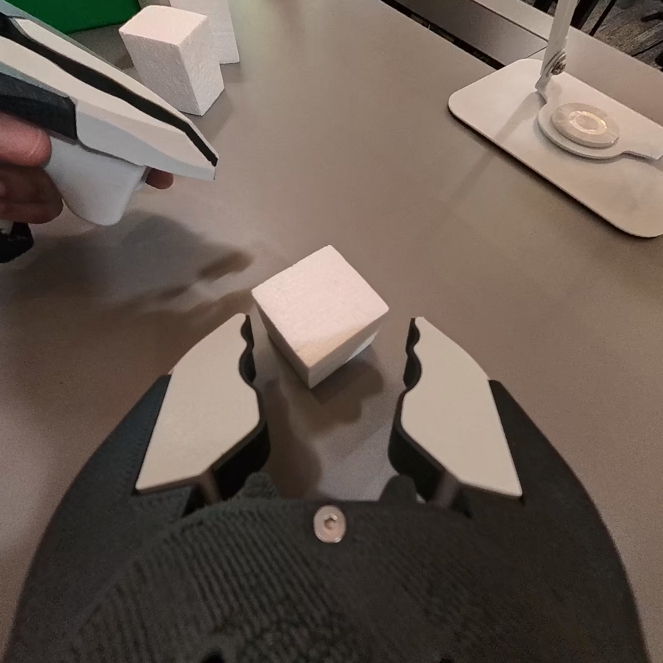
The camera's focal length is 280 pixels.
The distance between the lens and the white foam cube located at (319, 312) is 12.9 centimetres.
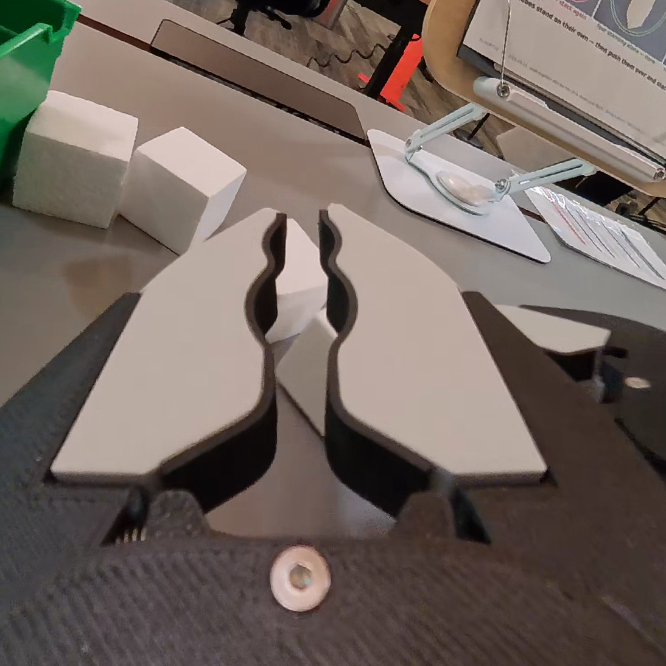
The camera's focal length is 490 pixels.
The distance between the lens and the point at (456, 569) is 5.7 centimetres.
